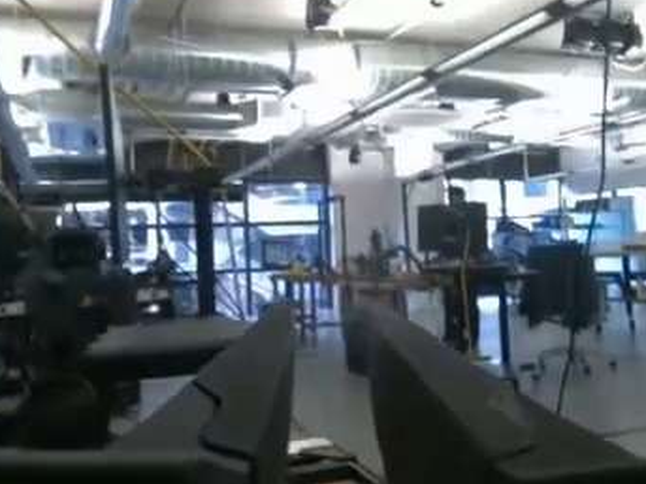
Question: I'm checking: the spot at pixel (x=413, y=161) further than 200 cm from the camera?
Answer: yes

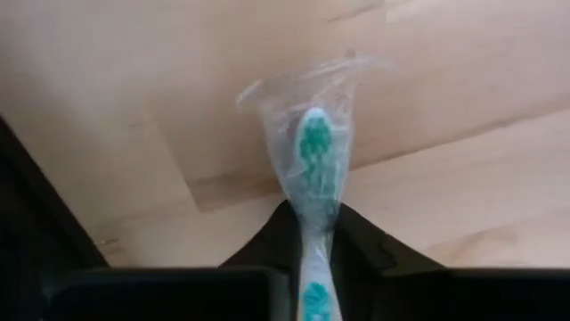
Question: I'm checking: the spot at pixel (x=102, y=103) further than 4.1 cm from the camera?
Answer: yes

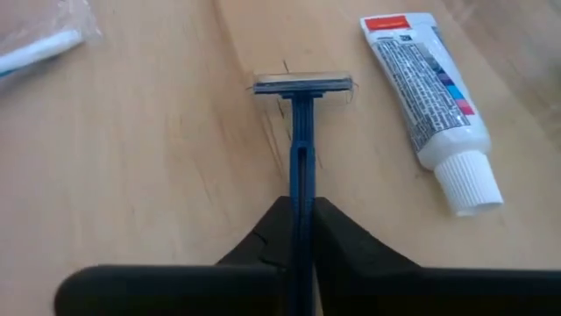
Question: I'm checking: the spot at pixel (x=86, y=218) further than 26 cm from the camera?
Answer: no

